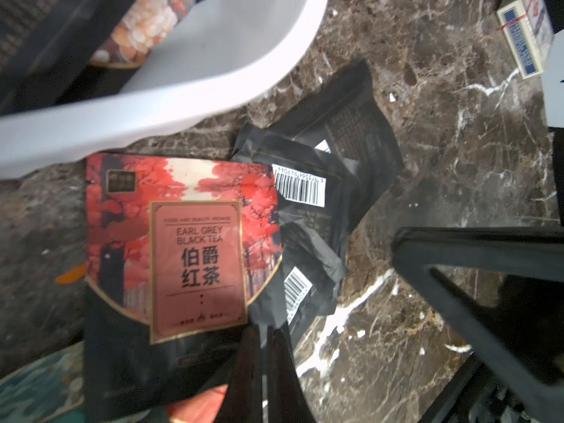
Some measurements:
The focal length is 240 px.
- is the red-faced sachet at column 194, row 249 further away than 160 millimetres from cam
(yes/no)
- No
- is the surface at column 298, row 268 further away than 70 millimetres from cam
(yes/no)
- Yes
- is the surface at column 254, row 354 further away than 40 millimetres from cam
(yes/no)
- Yes
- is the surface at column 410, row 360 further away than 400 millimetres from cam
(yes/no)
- No
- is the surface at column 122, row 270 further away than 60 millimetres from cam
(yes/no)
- Yes
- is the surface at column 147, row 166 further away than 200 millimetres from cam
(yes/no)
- No
